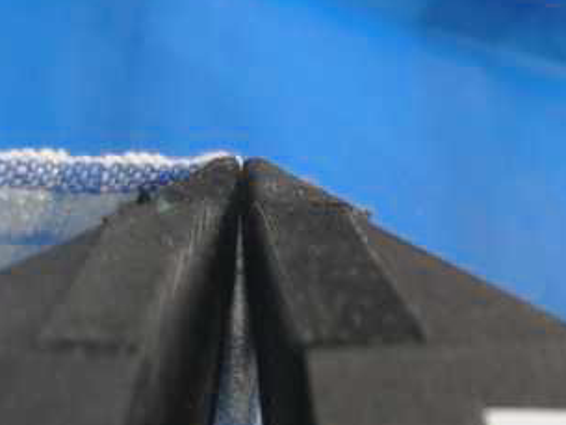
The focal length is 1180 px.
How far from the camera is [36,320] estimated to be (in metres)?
0.100

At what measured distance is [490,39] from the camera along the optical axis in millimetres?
510

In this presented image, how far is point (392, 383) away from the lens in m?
0.091

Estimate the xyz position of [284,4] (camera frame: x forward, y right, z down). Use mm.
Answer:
(471, 1, -83)

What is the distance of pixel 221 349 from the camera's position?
0.497 feet

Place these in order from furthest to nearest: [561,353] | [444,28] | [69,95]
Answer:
[444,28] > [69,95] > [561,353]

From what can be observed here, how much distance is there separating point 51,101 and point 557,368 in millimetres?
310

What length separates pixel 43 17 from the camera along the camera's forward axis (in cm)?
40.5

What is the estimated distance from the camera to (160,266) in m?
0.116

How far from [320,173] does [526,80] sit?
135 millimetres

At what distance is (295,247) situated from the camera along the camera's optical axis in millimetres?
122

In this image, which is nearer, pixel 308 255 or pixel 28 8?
pixel 308 255

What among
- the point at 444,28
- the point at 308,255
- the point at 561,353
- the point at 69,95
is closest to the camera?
the point at 561,353

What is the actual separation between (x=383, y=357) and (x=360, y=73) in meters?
0.373

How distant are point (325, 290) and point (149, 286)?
16mm

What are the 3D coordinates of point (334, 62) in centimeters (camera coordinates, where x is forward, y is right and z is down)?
(45.8, 2.0, -5.8)

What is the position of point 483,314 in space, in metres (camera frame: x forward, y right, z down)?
(0.100, 0.017, 0.009)

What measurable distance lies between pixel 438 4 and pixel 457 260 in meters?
0.142

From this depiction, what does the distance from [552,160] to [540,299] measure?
79 mm

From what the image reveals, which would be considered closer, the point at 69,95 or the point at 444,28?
the point at 69,95

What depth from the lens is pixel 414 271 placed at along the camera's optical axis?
0.113 meters

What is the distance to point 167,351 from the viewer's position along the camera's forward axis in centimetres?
10.8

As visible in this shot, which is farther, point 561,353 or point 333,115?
point 333,115
